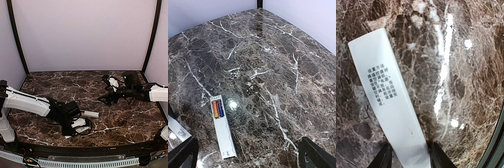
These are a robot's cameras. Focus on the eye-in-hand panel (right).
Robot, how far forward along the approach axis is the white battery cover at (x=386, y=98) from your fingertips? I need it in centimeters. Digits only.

0.9

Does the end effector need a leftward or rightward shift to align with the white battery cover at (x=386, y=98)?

left

